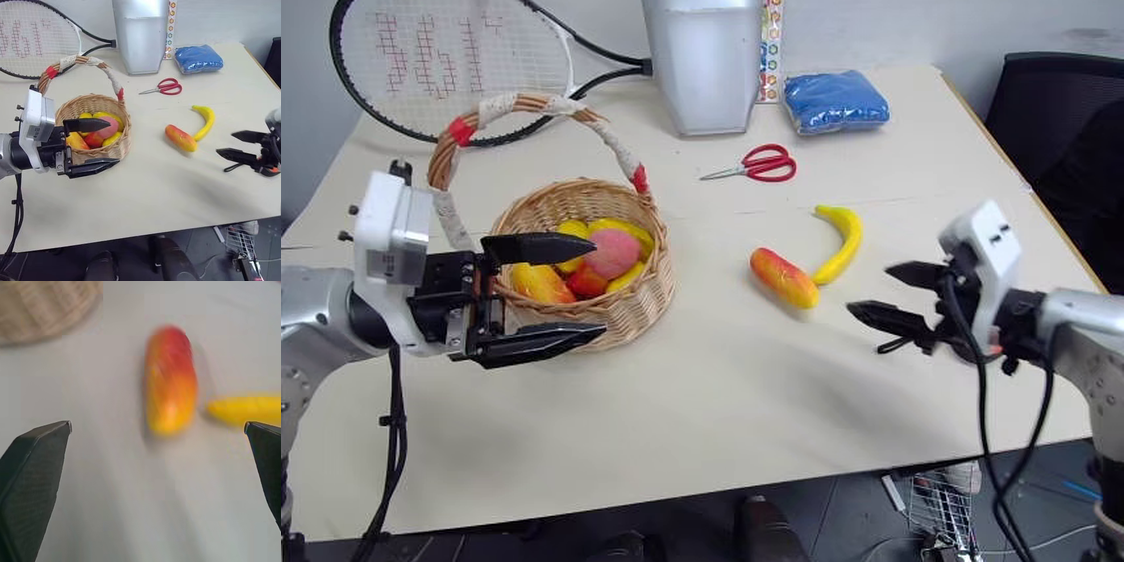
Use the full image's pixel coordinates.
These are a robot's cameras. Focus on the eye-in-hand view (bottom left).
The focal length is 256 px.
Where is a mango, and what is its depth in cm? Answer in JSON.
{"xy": [169, 378], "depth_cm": 21.5}
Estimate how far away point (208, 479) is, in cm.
20.9
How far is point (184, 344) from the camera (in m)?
0.244
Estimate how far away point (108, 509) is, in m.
0.203
